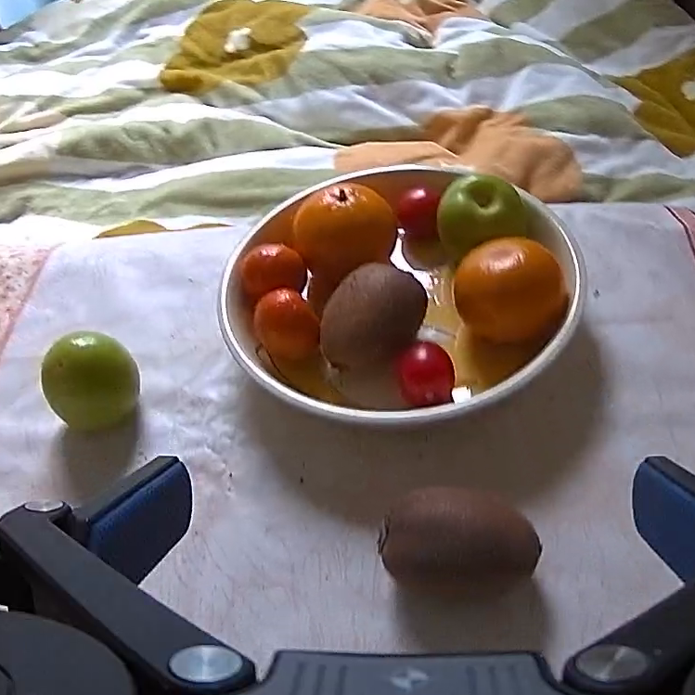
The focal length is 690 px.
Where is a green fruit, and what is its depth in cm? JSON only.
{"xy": [89, 376], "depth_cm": 32.8}
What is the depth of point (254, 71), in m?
0.95
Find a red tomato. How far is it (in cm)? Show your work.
Position in the image: (424, 371)
Endpoints: (397, 377), (453, 370)
Size in the image = √((453 − 397)² + (377 − 370)²) = 56 px
Real size ≈ 2.7 cm
Distance from the camera = focal length × real size ÷ size in the image = 690 × 2.7 ÷ 56 = 33.3 cm
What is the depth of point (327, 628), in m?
0.27
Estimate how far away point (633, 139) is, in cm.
79.8
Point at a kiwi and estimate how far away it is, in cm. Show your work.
Position in the image: (378, 309)
Endpoints: (346, 367), (397, 269)
Size in the image = √((397 − 346)² + (367 − 269)²) = 110 px
Real size ≈ 5.6 cm
Distance from the camera = focal length × real size ÷ size in the image = 690 × 5.6 ÷ 110 = 35.1 cm
